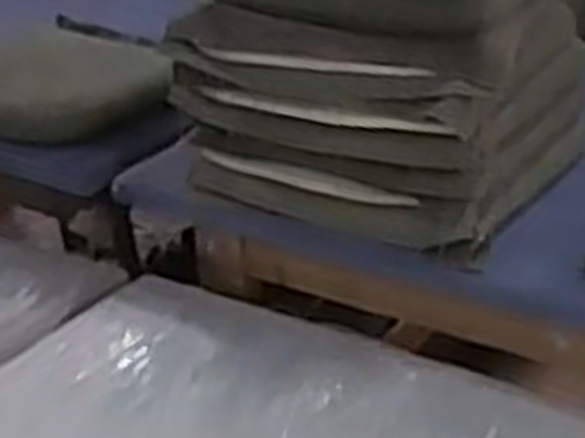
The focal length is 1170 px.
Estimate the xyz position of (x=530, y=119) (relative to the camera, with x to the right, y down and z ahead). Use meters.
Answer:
(0.323, -0.134, 1.561)

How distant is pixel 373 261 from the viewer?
1.644m

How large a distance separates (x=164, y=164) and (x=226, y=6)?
12.47 inches

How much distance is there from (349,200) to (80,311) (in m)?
0.420

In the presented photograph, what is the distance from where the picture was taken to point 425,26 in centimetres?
141.5

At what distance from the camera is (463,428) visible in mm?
1431

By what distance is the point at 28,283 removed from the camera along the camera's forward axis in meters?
1.752

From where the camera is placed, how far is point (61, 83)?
1.926m

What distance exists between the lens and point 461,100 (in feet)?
4.627

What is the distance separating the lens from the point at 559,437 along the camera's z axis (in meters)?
1.457

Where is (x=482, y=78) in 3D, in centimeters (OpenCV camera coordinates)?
(23.2, -17.2, 141.3)

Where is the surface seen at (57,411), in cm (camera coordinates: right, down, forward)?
(-28.3, 23.3, 150.4)

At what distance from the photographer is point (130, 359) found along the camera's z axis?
5.193 ft

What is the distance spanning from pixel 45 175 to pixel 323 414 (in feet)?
2.056

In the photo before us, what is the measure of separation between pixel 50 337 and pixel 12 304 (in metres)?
0.103

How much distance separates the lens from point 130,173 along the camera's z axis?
1.795 meters
